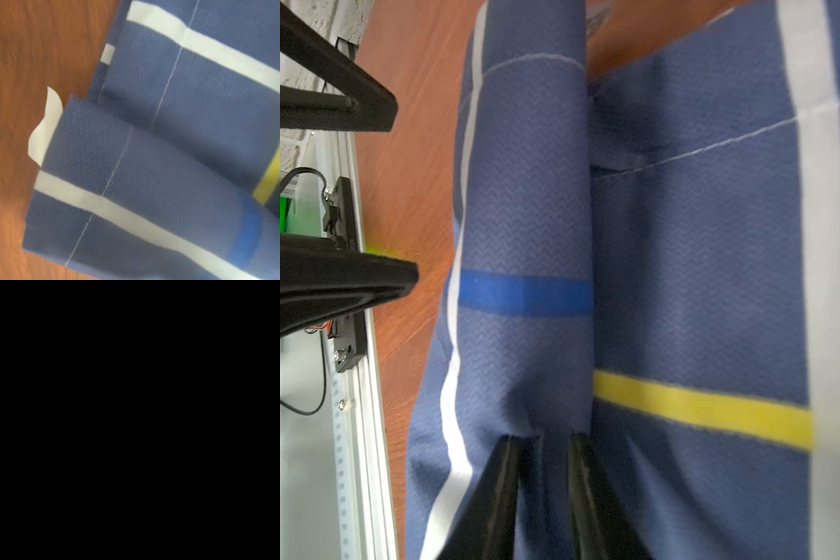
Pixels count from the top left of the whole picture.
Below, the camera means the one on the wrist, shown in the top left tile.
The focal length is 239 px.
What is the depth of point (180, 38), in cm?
11.8
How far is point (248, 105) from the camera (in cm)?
12.3
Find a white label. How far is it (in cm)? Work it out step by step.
Position in the image: (45, 126)
Edge pixels: (33, 160), (57, 93)
Apparent span = √((57 - 33)² + (160 - 93)²) = 71 px
Real span ≈ 3.8 cm
Distance from the camera = focal length · real span / apparent span = 239 · 3.8 / 71 = 12.8 cm
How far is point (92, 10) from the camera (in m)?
0.119
